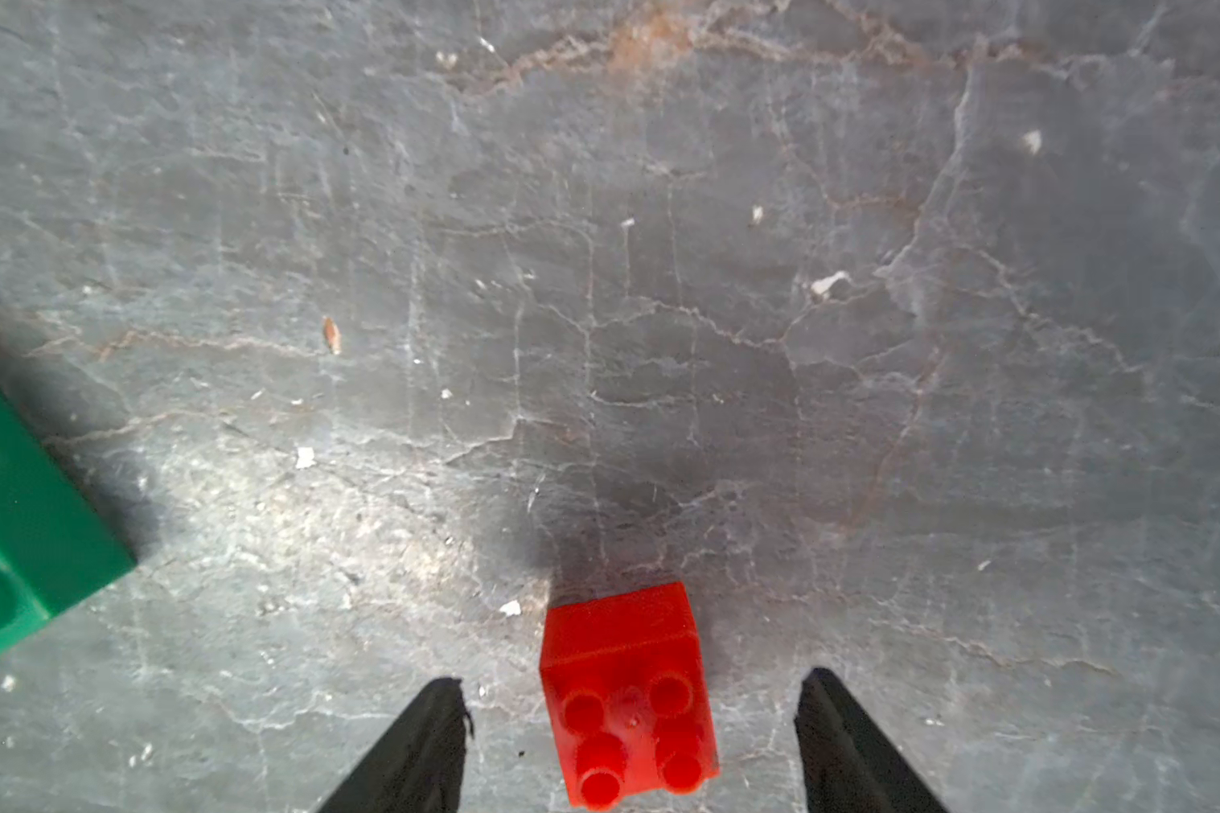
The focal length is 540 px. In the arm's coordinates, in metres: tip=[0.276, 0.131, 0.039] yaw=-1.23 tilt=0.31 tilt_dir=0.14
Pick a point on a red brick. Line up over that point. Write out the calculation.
Red brick: at (622, 657)
Spot straight below the gripper: (627, 707)
Gap right in the image: about 0.000 m
Gap up in the image: about 0.008 m
Image right, in the arm's axes = (cos(yaw), sin(yaw)) = (cos(-1.23), sin(-1.23)) = (0.334, -0.942)
Image up, in the arm's axes = (-sin(yaw), cos(yaw)) = (0.942, 0.334)
Move = gap right * image right + gap up * image up = 0.000 * (0.334, -0.942) + 0.008 * (0.942, 0.334) = (0.008, 0.003) m
Goal = tip + move = (0.276, 0.131) + (0.008, 0.003) = (0.284, 0.134) m
Distance to move = sqrt(0.008^2 + 0.003^2) = 0.009 m
Lined up before the move (within 0.02 m)? 0.009 < 0.02, so yes
